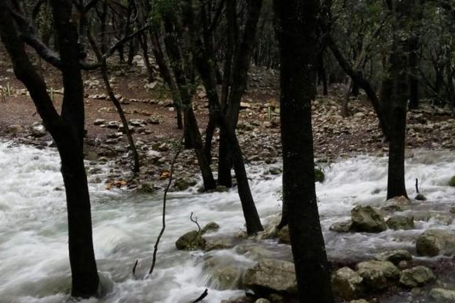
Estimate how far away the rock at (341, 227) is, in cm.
739.8
